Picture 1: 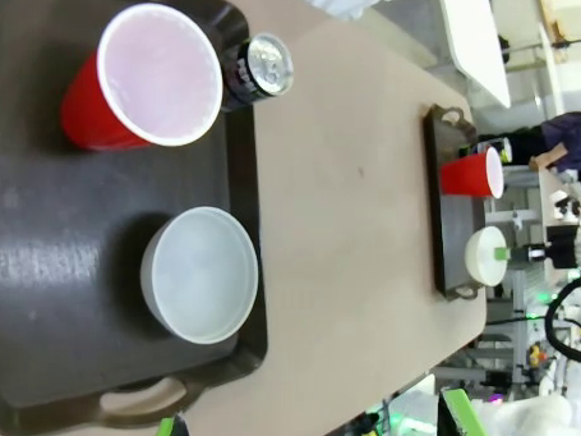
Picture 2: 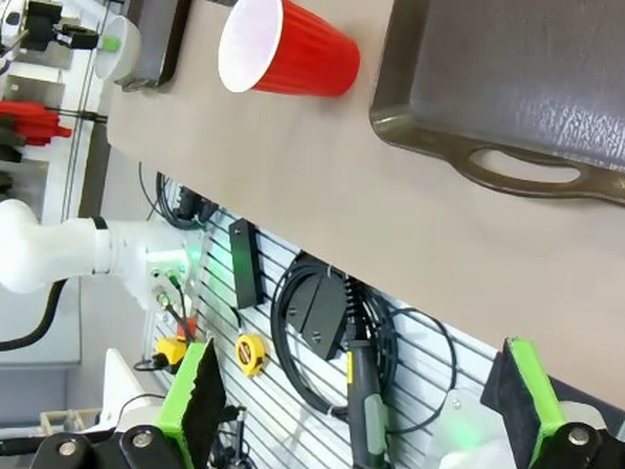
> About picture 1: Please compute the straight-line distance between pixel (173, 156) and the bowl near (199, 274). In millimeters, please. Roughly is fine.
116 mm.
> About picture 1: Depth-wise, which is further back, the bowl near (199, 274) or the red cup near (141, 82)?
The bowl.
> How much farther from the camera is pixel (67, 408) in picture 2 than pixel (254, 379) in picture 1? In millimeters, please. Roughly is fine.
4352 mm.
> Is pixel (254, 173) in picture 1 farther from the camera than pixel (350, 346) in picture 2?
No.
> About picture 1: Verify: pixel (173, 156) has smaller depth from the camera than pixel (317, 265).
Yes.
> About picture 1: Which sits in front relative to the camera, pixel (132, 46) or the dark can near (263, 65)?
Pixel (132, 46).
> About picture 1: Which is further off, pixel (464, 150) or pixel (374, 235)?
Pixel (464, 150).
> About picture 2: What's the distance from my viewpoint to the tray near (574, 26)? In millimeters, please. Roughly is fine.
300 mm.
